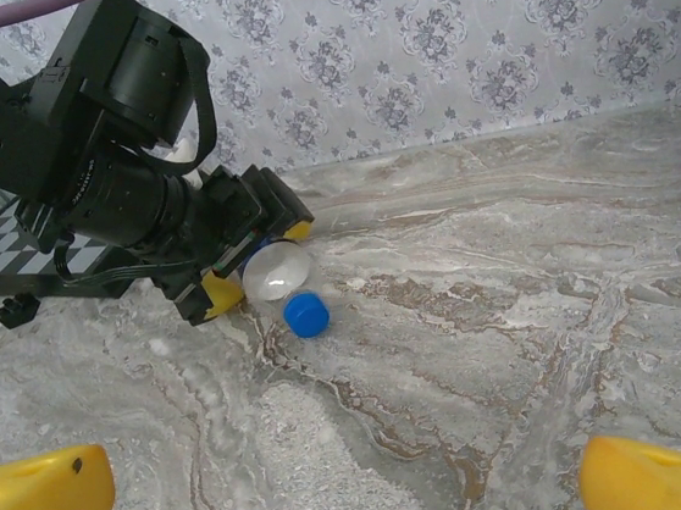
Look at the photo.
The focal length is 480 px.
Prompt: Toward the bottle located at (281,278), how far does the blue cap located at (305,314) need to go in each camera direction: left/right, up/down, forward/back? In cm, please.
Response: Left 2.1 centimetres, up 2.6 centimetres, forward 2.8 centimetres.

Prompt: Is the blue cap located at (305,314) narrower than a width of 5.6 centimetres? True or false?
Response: True.

